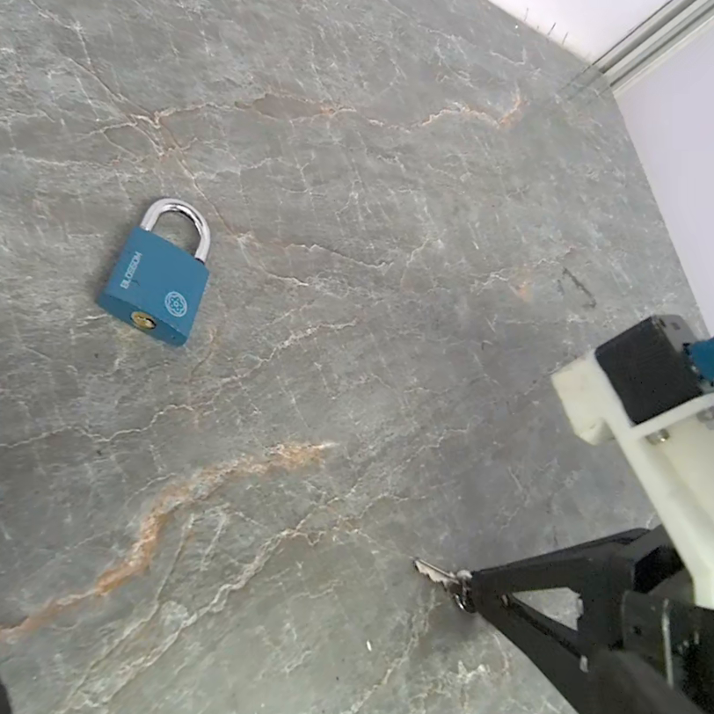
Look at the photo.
Could a parallel gripper set to 7 cm close around the blue padlock located at (154, 291)?
(a) No (b) Yes
Answer: (b) Yes
What distance is the silver shackle located at (165, 203) from the camera at?
(a) 13.8 cm (b) 50.1 cm (c) 26.3 cm
Answer: (c) 26.3 cm
